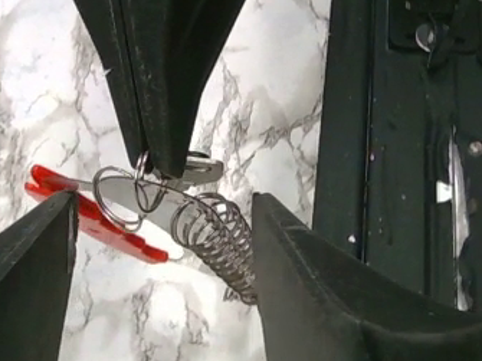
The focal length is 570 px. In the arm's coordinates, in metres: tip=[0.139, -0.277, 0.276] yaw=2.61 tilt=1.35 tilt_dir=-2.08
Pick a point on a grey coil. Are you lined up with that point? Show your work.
Grey coil: at (219, 238)
Going straight down, the gripper lands at: (221, 337)
Offset right in the picture ≈ 0.012 m
Offset up in the picture ≈ 0.007 m
Picture right, in the arm's axes = (cos(yaw), sin(yaw)) = (cos(2.61), sin(2.61)) = (-0.862, 0.507)
Picture up, in the arm's axes = (-sin(yaw), cos(yaw)) = (-0.507, -0.862)
Move = offset right · picture right + offset up · picture up = 0.012 · (-0.862, 0.507) + 0.007 · (-0.507, -0.862) = (-0.014, 0.000) m
Goal = tip + move = (0.139, -0.277) + (-0.014, 0.000) = (0.125, -0.277) m
Distance to move = √((-0.014)² + 0.000²) = 0.014 m
Lined up (within 0.02 m)? 0.014 < 0.02, so yes
